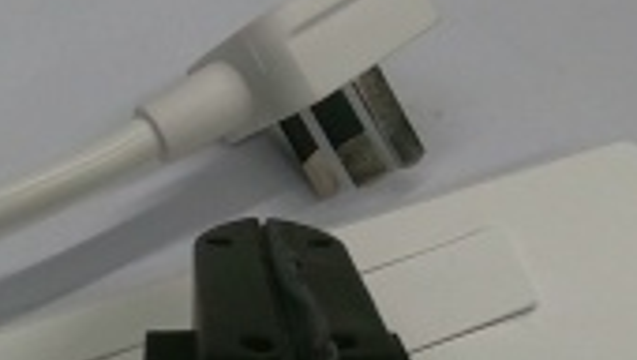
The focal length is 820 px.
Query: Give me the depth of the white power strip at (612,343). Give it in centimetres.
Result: about 12.7 centimetres
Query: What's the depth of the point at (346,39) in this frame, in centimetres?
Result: about 13.5 centimetres
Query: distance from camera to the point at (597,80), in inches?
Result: about 7.4 inches
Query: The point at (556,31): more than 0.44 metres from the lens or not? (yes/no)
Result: no
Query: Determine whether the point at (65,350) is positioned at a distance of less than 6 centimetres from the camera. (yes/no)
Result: no
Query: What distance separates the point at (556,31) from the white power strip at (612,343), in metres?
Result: about 0.086 metres
